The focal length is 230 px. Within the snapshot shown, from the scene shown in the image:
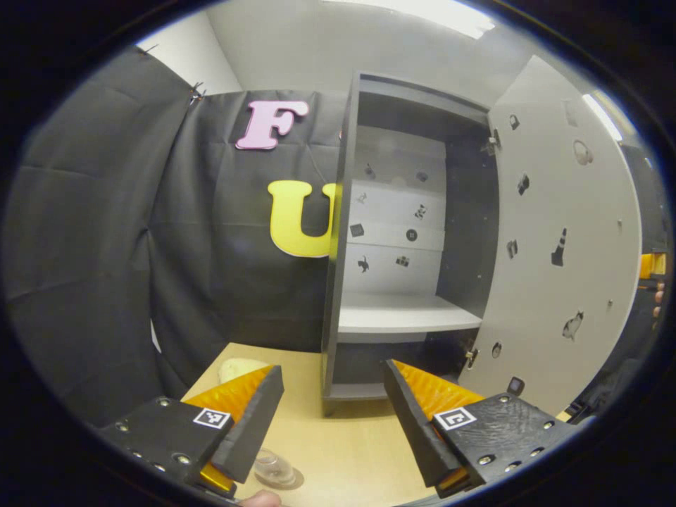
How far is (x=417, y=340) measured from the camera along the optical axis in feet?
2.510

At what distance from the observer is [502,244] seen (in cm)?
42.7

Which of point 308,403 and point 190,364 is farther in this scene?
point 190,364

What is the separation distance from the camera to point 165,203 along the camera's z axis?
74.4cm

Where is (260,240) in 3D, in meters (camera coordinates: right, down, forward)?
(-0.303, -0.059, 0.841)

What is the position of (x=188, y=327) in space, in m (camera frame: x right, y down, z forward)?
(-0.652, 0.365, 0.775)

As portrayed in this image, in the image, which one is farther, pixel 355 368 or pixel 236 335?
pixel 236 335

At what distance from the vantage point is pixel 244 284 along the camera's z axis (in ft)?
2.707

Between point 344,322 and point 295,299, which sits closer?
point 344,322

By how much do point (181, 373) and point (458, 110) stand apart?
1619mm

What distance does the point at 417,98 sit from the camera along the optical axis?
1.378 feet

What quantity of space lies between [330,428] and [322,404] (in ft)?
0.376

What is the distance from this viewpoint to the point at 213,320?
0.824 metres

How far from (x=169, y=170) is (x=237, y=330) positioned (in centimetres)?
86.9

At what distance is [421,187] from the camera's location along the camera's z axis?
28.19 inches

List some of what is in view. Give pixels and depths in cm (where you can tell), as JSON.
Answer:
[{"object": "grey cabinet", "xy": [402, 317], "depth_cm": 51.2}, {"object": "round coaster", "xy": [295, 484]}, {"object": "wooden table", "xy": [349, 451]}]

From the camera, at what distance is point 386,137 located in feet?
2.274

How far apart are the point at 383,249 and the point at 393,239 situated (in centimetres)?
5.3
